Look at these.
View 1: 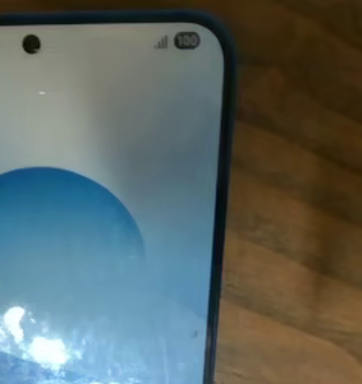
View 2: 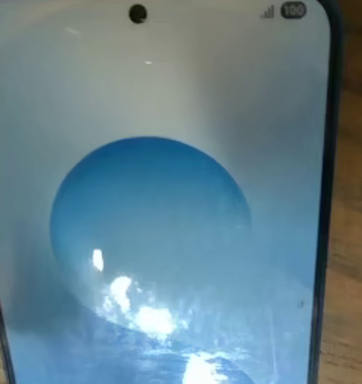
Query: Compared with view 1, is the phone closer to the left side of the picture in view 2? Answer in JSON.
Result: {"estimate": "no"}
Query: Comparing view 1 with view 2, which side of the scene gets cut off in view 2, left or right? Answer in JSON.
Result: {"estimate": "right"}
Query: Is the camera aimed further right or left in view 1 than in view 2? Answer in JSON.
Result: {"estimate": "right"}
